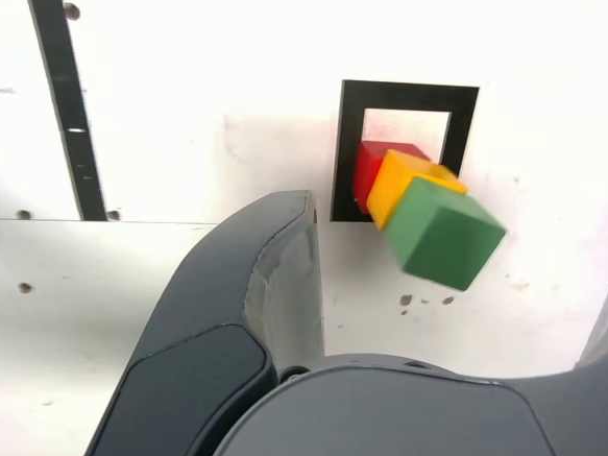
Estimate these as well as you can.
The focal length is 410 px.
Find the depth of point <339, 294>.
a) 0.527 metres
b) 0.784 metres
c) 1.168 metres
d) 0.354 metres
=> d)
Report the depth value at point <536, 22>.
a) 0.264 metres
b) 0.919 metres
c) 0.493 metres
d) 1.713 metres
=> a)
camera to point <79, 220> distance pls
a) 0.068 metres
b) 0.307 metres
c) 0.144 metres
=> b)
